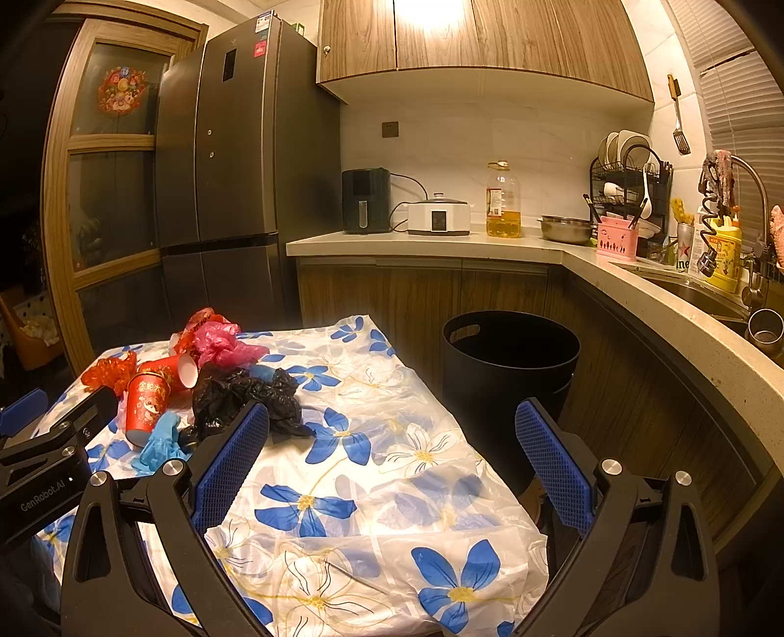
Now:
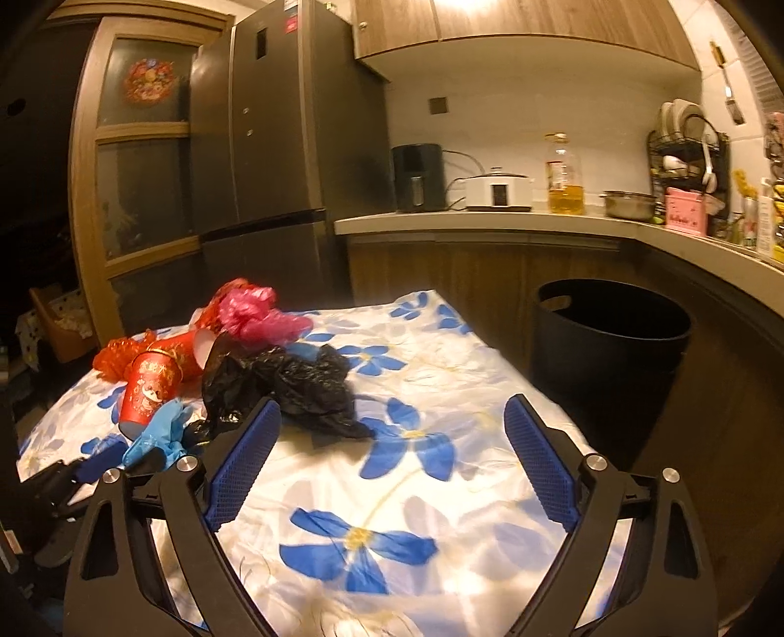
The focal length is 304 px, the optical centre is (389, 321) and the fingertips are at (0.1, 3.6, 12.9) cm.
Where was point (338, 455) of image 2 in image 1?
[290, 448]
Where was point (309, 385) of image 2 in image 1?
[271, 400]
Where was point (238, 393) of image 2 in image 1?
[219, 406]
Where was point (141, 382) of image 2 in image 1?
[142, 398]
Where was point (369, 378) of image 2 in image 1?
[312, 392]
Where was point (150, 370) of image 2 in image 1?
[148, 389]
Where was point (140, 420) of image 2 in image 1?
[145, 428]
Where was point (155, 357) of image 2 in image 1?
[150, 378]
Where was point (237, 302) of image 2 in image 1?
[212, 335]
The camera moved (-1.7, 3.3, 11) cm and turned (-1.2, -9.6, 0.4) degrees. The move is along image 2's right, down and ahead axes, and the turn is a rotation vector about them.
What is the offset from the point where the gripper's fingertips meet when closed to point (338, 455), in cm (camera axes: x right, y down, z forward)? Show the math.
In image 1: (290, 448)
Lens distortion: too large to triangulate
Depth by eye ≈ 23.3 cm
Right of the camera ≈ -4.3 cm
Down from the camera ≈ 11.2 cm
From the fingertips = (right, down, depth) - fingertips = (-4.3, 11.2, 23.3) - (0.1, 3.6, 12.9) = (-4.4, 7.6, 10.4) cm
Would the fingertips close on that exact spot? no
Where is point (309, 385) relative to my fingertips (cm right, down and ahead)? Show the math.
In image 1: (271, 400)
Lens distortion: too large to triangulate
Depth by eye ≈ 22.3 cm
Right of the camera ≈ -6.1 cm
Down from the camera ≈ 4.9 cm
From the fingertips = (right, down, depth) - fingertips = (-6.1, 4.9, 22.3) - (0.1, 3.6, 12.9) = (-6.2, 1.3, 9.4) cm
Would the fingertips close on that exact spot? no
